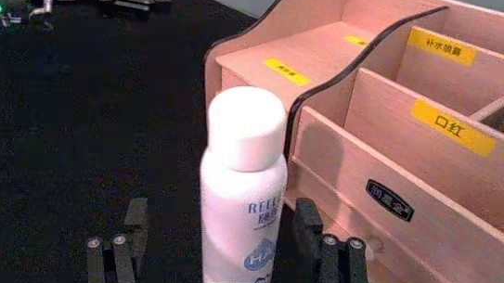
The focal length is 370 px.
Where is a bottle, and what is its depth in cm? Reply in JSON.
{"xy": [244, 186], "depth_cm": 16.7}
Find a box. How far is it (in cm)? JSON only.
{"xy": [355, 122], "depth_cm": 29.4}
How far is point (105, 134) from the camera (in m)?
0.381
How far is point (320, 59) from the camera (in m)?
0.336
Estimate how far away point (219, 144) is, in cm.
16.4
